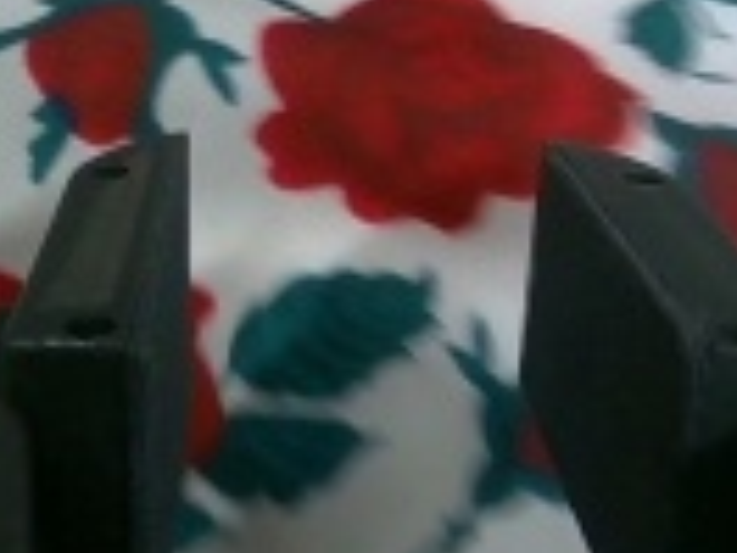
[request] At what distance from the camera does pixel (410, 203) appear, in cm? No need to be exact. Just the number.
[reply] 13
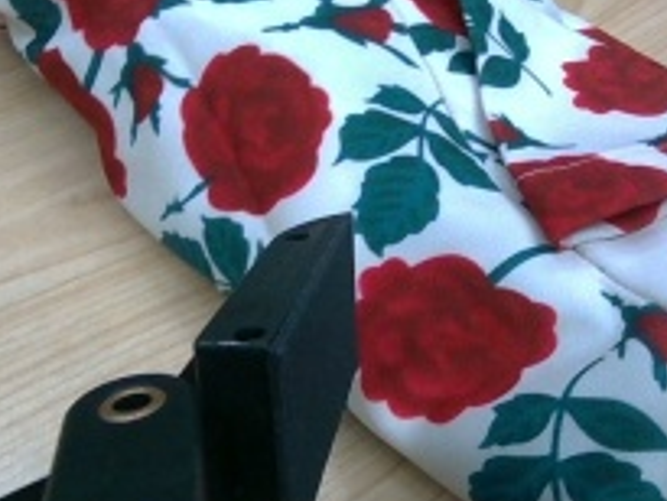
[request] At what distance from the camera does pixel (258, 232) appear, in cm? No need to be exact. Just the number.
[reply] 15
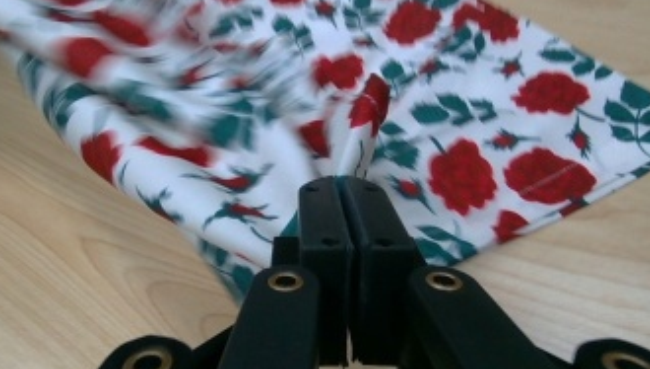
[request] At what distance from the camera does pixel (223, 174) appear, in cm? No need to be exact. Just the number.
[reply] 20
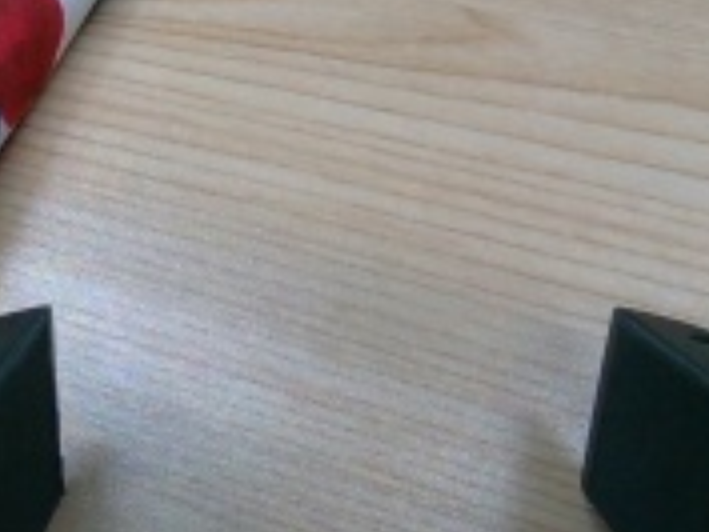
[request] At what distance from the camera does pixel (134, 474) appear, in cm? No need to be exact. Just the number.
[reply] 10
